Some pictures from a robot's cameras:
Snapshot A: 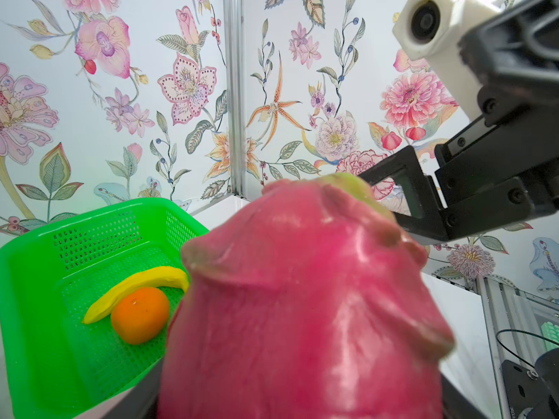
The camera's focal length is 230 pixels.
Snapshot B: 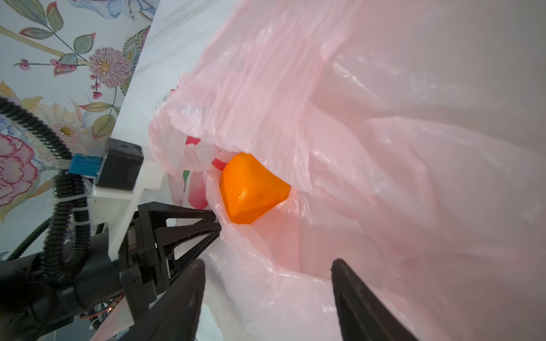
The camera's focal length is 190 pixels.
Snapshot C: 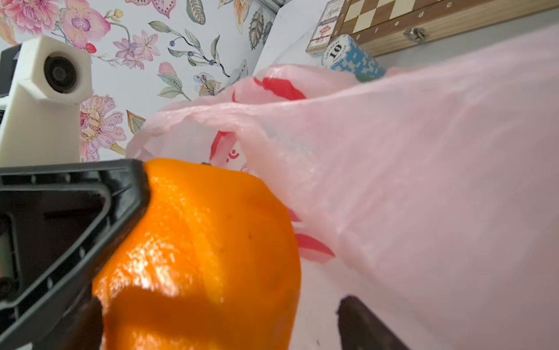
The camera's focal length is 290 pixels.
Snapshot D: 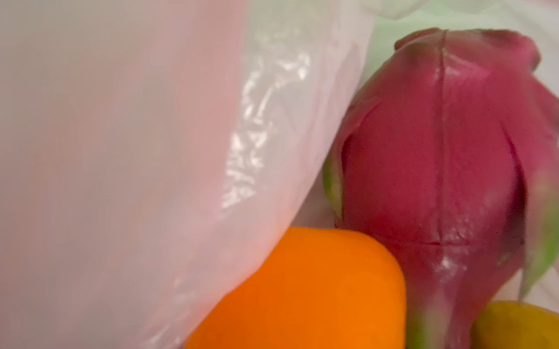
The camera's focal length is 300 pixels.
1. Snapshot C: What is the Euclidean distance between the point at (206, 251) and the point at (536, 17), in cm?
About 32.3 centimetres
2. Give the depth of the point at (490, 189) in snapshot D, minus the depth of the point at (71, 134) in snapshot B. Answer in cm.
-39.2 centimetres
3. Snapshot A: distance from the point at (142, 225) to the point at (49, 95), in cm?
About 26.3 centimetres
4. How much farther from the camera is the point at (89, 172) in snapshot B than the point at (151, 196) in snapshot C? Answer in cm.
5.8 centimetres
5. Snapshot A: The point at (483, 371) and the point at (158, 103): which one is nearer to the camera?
The point at (483, 371)
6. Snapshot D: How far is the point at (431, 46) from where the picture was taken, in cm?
About 8.6 centimetres
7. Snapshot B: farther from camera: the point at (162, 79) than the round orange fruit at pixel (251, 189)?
Yes
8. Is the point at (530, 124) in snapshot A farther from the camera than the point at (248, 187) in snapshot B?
No
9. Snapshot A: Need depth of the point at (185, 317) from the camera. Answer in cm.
About 6.3 centimetres
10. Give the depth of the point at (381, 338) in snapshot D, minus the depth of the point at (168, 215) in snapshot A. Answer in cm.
-46.7 centimetres
